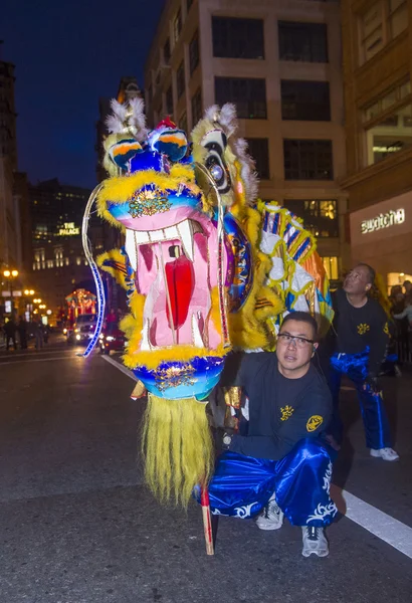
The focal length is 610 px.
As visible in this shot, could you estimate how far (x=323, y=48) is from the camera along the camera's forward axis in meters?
29.4

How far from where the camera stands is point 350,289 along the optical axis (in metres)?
4.81

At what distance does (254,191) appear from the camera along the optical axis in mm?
3746

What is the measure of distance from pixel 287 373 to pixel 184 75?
30938 mm

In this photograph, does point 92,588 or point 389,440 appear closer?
point 92,588

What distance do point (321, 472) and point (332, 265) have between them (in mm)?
26812

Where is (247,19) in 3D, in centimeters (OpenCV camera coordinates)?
(192, -1300, 2794)

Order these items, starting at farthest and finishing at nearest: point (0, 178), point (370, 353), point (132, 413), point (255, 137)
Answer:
point (0, 178), point (255, 137), point (132, 413), point (370, 353)

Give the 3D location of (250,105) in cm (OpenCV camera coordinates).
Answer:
(207, -912, 2811)

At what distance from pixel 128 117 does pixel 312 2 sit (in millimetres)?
29227

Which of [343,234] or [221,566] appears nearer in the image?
[221,566]

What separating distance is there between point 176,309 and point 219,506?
1148mm

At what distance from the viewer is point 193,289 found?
2.99 meters

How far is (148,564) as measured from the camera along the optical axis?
9.95 ft

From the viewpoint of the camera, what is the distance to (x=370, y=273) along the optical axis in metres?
4.79

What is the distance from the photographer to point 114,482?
4.56m

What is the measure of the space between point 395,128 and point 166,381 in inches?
630

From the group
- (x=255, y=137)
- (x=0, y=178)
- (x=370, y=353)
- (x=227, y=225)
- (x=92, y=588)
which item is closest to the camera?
(x=92, y=588)

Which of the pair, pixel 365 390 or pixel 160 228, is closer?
pixel 160 228

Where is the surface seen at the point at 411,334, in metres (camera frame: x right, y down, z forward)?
(3.68, 0.58, 10.84)

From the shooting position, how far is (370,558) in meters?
3.01

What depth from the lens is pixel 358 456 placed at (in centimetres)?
504

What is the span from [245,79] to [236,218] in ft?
86.5
